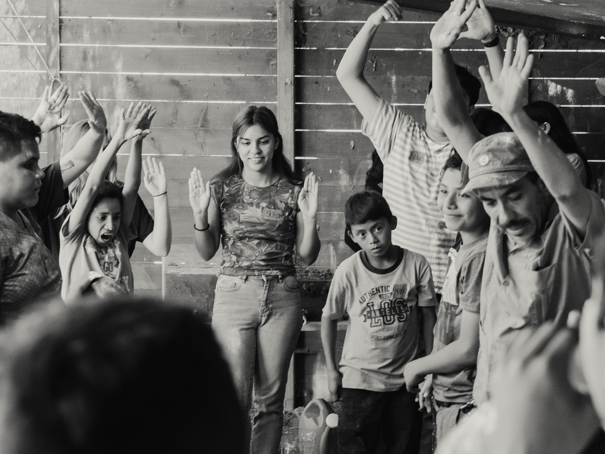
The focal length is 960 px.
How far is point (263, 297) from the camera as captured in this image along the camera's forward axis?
421cm

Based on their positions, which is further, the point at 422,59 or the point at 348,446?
the point at 422,59

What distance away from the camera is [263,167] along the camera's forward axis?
4.39 metres

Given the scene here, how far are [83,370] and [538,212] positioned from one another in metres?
1.88

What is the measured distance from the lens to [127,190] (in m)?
4.37

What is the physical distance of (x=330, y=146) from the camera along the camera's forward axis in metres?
6.10

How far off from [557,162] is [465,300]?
2.96 ft

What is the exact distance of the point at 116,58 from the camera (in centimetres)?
608

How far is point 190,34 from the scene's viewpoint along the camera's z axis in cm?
608

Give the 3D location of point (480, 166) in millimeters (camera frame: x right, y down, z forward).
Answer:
(456, -156, 2483)

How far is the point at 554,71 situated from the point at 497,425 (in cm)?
563

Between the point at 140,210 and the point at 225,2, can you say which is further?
the point at 225,2

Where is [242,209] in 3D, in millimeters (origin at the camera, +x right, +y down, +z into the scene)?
(-271, -82, 4344)

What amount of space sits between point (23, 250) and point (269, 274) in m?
1.64

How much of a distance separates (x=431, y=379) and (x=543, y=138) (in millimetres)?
1258

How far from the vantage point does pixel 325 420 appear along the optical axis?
4.35m

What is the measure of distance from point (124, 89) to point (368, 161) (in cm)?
162

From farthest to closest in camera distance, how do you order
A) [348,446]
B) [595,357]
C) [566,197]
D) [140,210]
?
1. [140,210]
2. [348,446]
3. [566,197]
4. [595,357]

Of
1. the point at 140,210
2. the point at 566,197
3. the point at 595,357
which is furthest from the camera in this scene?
the point at 140,210

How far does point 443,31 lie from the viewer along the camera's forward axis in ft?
9.93

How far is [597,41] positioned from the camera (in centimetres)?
621

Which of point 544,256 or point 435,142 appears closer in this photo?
point 544,256

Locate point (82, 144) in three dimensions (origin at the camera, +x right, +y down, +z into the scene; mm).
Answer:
(-930, -350, 4021)
